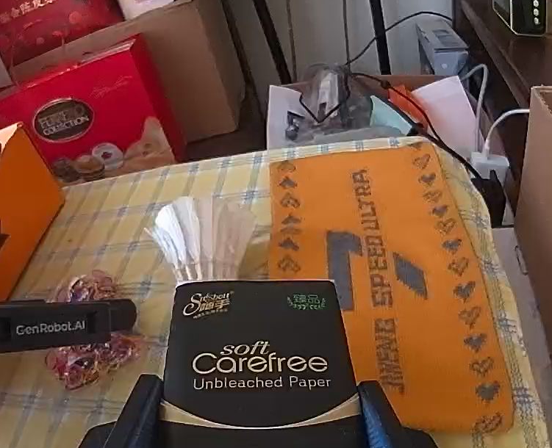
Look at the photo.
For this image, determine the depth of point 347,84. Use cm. Roughly 72.9 centimetres from the viewpoint.
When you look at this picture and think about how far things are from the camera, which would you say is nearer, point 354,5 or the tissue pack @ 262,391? The closer one is the tissue pack @ 262,391.
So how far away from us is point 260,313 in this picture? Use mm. I'd estimate 127 millimetres.
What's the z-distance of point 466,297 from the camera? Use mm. It's 229 millimetres away.
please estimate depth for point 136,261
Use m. Approximately 0.328 metres.
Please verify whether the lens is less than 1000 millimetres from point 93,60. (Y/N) Y
